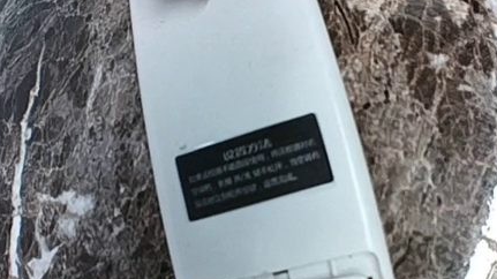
how long is the thing, the black printed label
In cm, please. Format: JSON
=> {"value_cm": 3.6}
Wider than 3cm? I mean the black printed label. Format: JSON
=> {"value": false}
Looking at this photo, what's the depth of the black printed label, in cm? Format: JSON
=> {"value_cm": 9.2}
